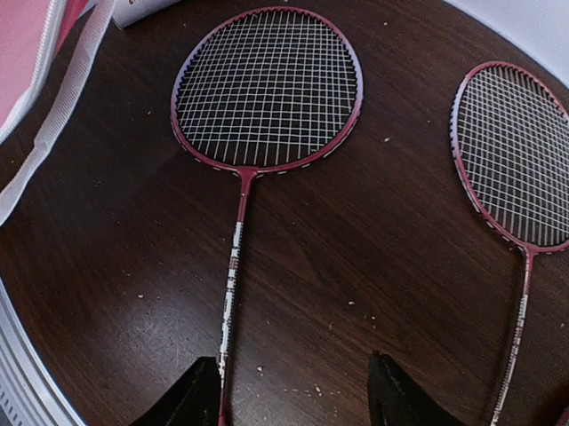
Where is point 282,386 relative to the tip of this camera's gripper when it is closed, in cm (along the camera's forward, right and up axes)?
(12.0, -0.7, -8.5)

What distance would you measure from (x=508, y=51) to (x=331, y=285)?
400mm

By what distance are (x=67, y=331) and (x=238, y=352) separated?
0.186 metres

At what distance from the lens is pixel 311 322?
0.740ft

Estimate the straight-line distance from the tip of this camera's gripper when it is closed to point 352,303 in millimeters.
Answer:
145

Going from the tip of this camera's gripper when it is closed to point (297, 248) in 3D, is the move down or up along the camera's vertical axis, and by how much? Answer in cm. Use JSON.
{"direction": "up", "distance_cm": 2.4}

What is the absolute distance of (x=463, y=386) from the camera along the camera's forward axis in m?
0.197

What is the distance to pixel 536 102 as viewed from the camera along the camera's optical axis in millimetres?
268

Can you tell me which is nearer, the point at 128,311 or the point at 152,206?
the point at 128,311

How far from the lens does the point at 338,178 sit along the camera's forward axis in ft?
0.849

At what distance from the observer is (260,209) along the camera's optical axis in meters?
0.255

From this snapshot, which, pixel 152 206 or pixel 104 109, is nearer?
pixel 152 206

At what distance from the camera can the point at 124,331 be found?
23.0 cm

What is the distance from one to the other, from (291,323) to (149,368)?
0.437 ft

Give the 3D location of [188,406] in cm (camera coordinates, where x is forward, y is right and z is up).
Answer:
(6.2, -2.5, -4.9)

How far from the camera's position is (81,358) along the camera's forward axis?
22.3 centimetres

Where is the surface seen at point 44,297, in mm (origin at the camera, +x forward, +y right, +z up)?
(243, -267, -94)

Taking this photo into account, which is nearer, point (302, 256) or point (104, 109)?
point (302, 256)

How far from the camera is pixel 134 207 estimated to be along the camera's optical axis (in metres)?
0.265

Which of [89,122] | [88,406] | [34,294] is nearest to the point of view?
[88,406]

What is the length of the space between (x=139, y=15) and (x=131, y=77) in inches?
4.59

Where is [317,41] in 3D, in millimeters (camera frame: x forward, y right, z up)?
(305, 33, 193)

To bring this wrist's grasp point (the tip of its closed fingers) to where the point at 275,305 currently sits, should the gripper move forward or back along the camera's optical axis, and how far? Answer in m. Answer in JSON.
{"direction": "forward", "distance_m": 0.139}

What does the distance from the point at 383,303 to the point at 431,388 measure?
8.8cm

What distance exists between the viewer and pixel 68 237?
0.857ft

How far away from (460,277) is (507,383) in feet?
0.375

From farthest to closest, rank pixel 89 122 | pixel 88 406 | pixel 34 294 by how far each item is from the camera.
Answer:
pixel 89 122, pixel 34 294, pixel 88 406
